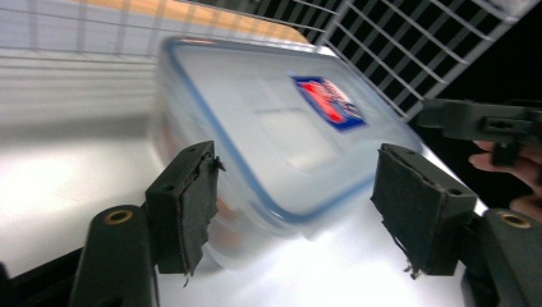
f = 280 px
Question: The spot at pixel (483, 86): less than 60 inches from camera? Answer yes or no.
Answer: yes

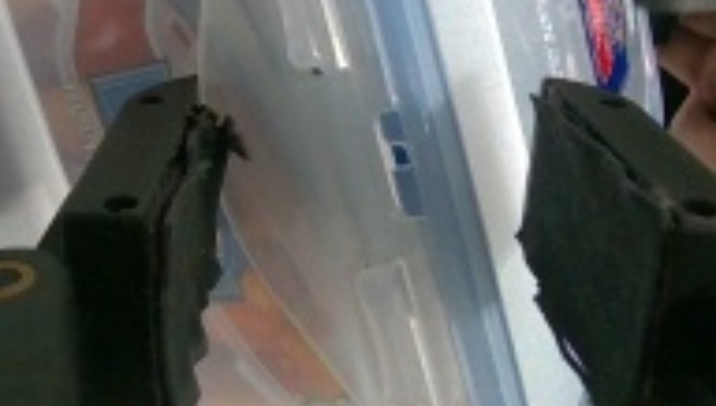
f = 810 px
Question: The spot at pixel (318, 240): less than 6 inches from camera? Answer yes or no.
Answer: yes

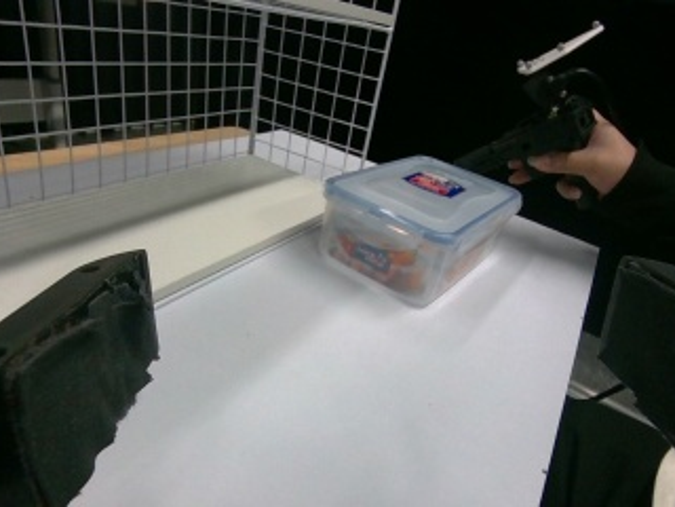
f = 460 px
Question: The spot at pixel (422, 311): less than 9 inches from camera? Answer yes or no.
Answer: no

